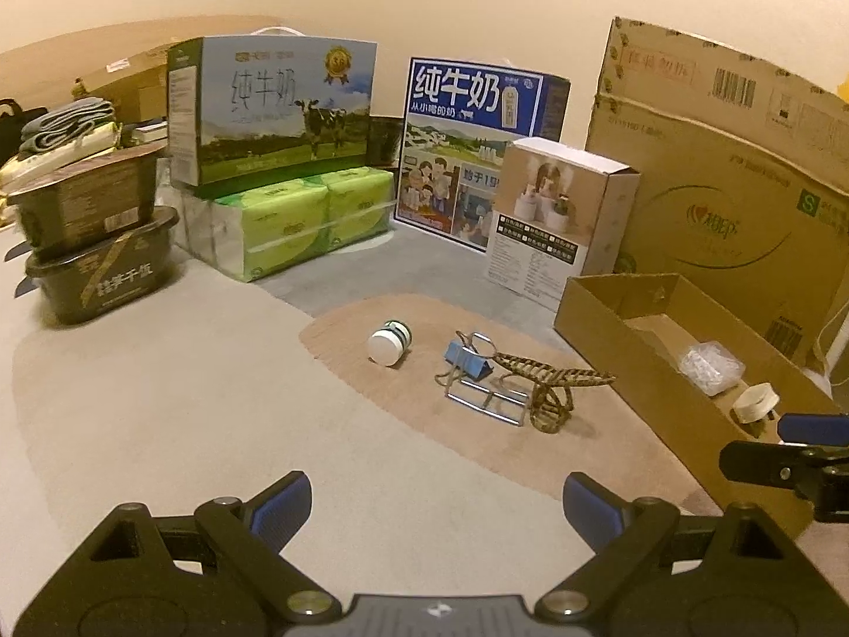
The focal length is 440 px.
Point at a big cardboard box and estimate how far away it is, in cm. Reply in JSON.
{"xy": [731, 176], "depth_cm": 41.3}
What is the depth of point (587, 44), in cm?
87.4
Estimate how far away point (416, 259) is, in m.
0.575
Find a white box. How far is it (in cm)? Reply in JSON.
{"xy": [559, 217], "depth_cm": 45.6}
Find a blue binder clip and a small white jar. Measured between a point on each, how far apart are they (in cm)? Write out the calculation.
Blue binder clip: at (469, 362), depth: about 38.9 cm
Small white jar: at (389, 346), depth: about 37.4 cm
Difference in the image plane: about 7.1 cm
Depth difference = 38.9 - 37.4 = 1.5 cm
Total distance = sqrt(difference in the image plane^2 + depth difference^2) = sqrt(7.1^2 + 1.5^2) = 7.3 cm
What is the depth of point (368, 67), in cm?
50.8
